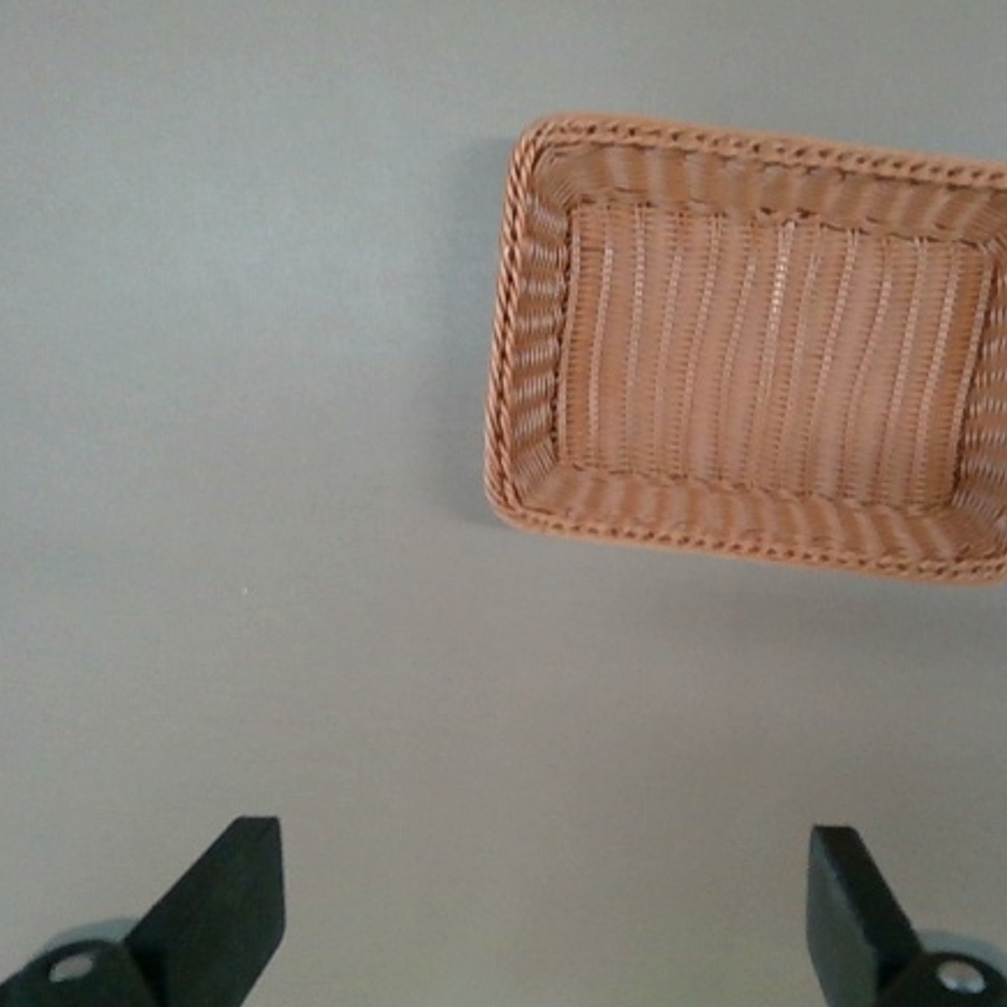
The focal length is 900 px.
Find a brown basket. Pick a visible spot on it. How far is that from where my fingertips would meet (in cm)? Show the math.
Where the fingertips would meet: pixel (547, 875), depth ≈ 16.4 cm
Brown basket: pixel (777, 347), depth ≈ 59.1 cm
Ahead = object depth - fingertip depth = 59.1 - 16.4 = 42.7 cm
Right of the fingertips ≈ 12.5 cm
Down from the fingertips ≈ -18.7 cm
Distance = √(ahead² + right² + down²) = √(42.7² + 12.5² + (-18.7)²) = 48.3 cm
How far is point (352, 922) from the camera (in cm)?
69.2
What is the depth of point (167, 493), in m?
0.623
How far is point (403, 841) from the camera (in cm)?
67.7
